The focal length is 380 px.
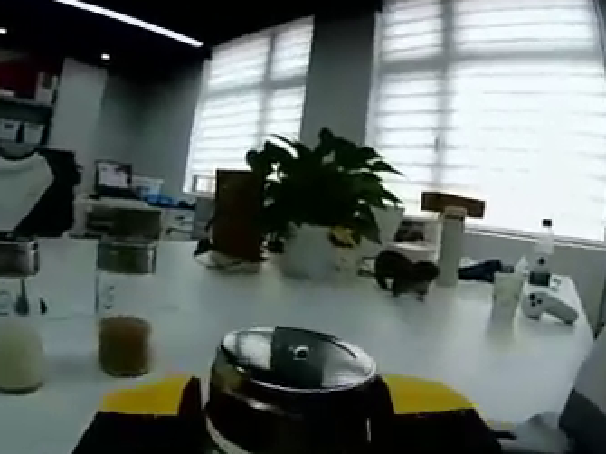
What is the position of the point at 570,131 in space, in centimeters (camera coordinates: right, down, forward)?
(155.8, -53.3, 175.6)

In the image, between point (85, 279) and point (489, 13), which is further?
point (489, 13)

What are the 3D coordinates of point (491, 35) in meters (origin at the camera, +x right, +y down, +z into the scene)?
(1.263, -1.251, 2.071)

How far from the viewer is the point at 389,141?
2.571 meters

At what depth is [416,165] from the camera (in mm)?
2438

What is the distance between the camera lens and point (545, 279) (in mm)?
887

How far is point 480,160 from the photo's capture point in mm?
2150

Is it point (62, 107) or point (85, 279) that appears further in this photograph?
point (62, 107)

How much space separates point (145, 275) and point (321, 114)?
2.794 metres

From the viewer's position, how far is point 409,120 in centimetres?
247.6

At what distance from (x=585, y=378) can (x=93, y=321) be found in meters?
0.475

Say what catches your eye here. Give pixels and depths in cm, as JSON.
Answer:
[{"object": "seasoning bottle", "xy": [290, 438], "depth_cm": 8.8}, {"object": "potted plant", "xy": [321, 194], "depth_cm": 89.7}]

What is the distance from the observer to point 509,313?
66.5cm

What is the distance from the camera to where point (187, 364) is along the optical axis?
0.356 metres

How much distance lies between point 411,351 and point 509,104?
212.1cm

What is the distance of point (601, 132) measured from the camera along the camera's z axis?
162.1cm

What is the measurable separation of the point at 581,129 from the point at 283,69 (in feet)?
8.354

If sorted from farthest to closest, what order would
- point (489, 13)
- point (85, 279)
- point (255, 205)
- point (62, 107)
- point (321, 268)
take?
point (62, 107)
point (489, 13)
point (255, 205)
point (321, 268)
point (85, 279)
